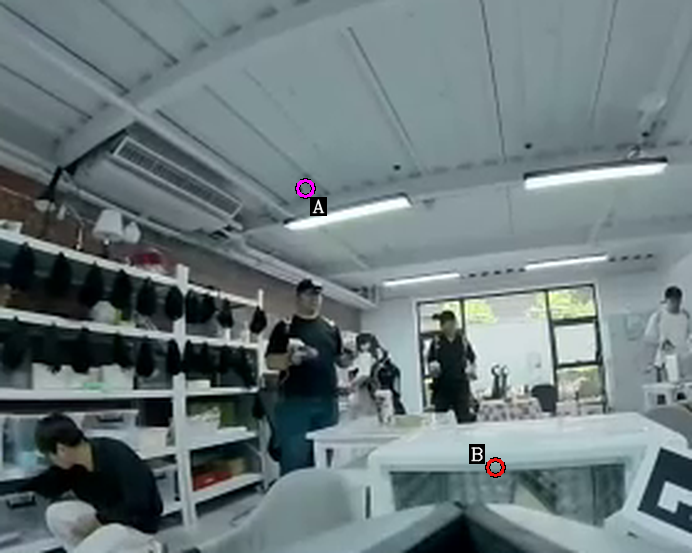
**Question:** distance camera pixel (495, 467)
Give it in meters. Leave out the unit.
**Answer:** 0.40

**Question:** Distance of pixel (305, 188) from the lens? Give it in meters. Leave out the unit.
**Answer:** 3.79

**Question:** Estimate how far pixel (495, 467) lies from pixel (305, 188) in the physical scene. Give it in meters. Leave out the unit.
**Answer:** 3.62

